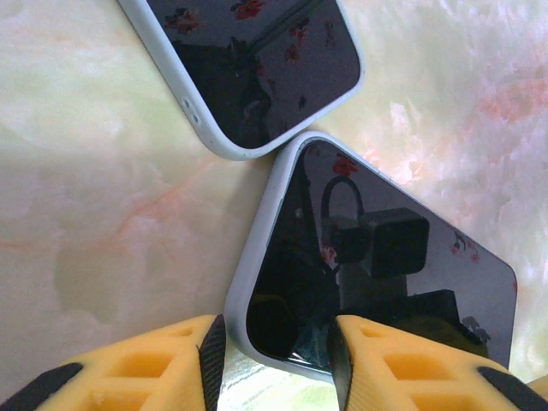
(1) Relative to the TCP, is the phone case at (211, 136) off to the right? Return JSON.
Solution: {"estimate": false}
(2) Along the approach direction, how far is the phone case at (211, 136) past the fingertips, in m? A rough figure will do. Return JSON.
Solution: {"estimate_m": 0.02}
